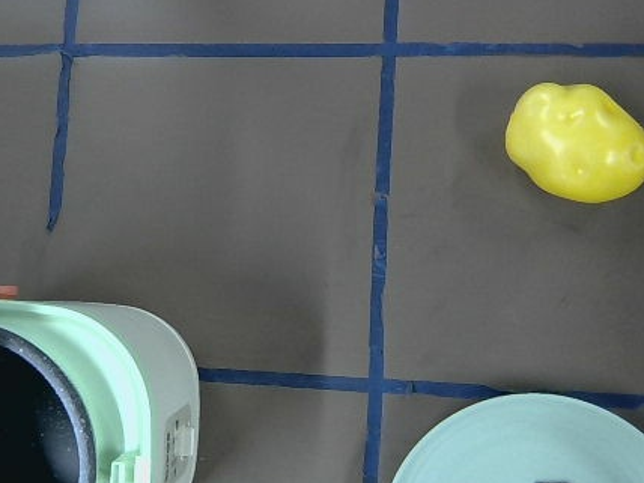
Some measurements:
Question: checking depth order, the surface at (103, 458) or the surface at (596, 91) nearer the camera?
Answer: The surface at (103, 458).

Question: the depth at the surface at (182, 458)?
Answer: 41.8 centimetres.

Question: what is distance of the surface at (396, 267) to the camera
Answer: 50.3 centimetres.

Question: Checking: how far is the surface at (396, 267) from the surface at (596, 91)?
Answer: 17.2 centimetres.

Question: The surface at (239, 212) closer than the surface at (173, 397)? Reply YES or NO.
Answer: NO.

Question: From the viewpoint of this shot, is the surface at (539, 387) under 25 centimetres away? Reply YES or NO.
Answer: NO.

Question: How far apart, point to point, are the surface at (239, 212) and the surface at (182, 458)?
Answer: 18.1 centimetres.

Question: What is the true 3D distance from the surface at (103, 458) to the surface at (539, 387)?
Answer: 30.3 centimetres.

